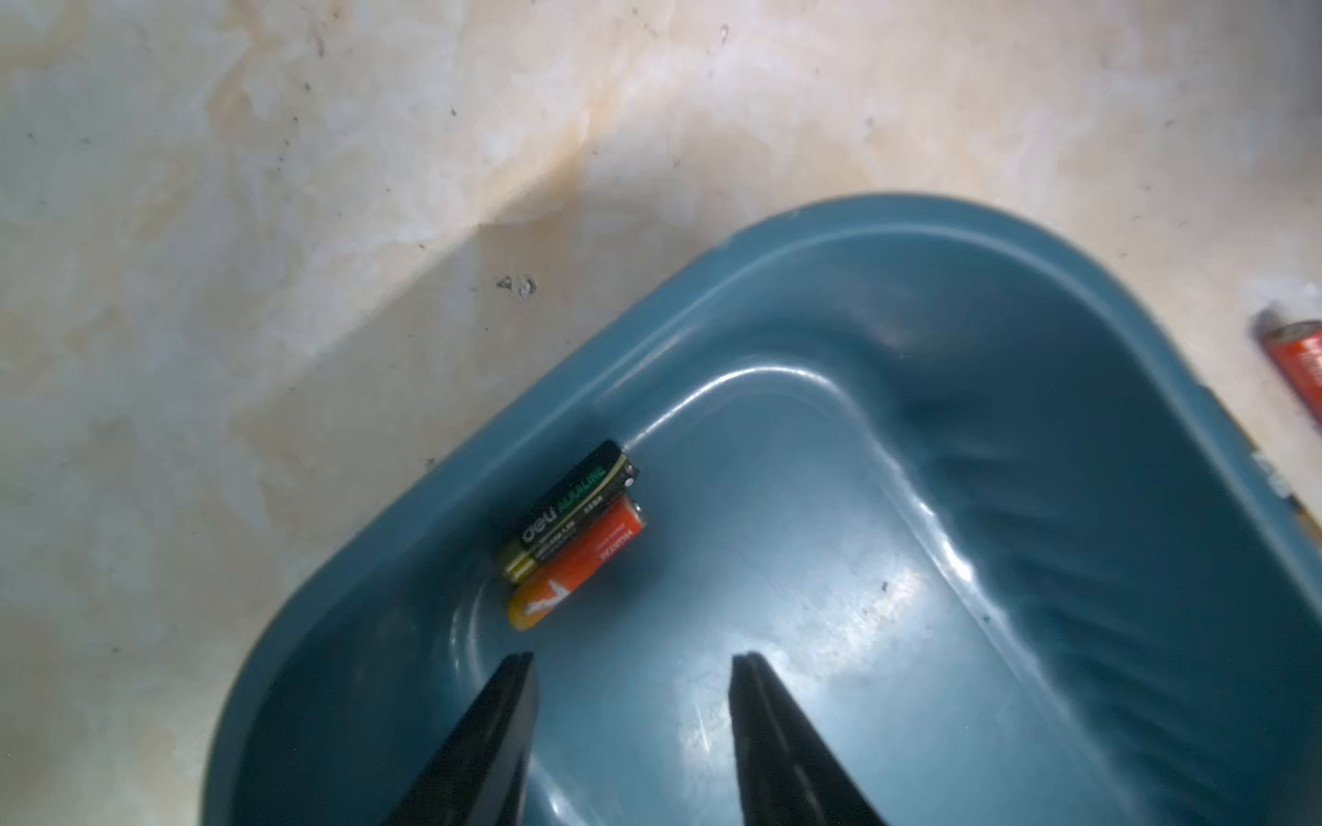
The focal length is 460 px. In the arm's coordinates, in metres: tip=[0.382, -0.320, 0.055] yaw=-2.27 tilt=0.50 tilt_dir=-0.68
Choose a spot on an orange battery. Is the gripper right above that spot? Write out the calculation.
Orange battery: pixel (575, 564)
Where the gripper would land: (647, 612)
Gap right in the image ≈ -0.019 m
Gap up in the image ≈ 0.016 m
Image right, in the arm's axes = (cos(yaw), sin(yaw)) = (cos(-2.27), sin(-2.27)) = (-0.644, -0.765)
Image up, in the arm's axes = (-sin(yaw), cos(yaw)) = (0.765, -0.644)
Move = gap right * image right + gap up * image up = -0.019 * (-0.644, -0.765) + 0.016 * (0.765, -0.644) = (0.024, 0.004) m
Goal = tip + move = (0.382, -0.320) + (0.024, 0.004) = (0.406, -0.316) m
Distance to move = sqrt(0.024^2 + 0.004^2) = 0.024 m
Lined up (within 0.02 m)? 0.024 >= 0.02, so no
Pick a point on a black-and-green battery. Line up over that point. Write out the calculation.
Black-and-green battery: pixel (567, 513)
Where the gripper would land: (647, 612)
Gap right in the image ≈ -0.021 m
Gap up in the image ≈ 0.028 m
Image right, in the arm's axes = (cos(yaw), sin(yaw)) = (cos(-2.27), sin(-2.27)) = (-0.644, -0.765)
Image up, in the arm's axes = (-sin(yaw), cos(yaw)) = (0.765, -0.644)
Move = gap right * image right + gap up * image up = -0.021 * (-0.644, -0.765) + 0.028 * (0.765, -0.644) = (0.035, -0.002) m
Goal = tip + move = (0.382, -0.320) + (0.035, -0.002) = (0.417, -0.322) m
Distance to move = sqrt(0.035^2 + (-0.002)^2) = 0.035 m
Already lined up (within 0.02 m)? 0.035 >= 0.02, so no
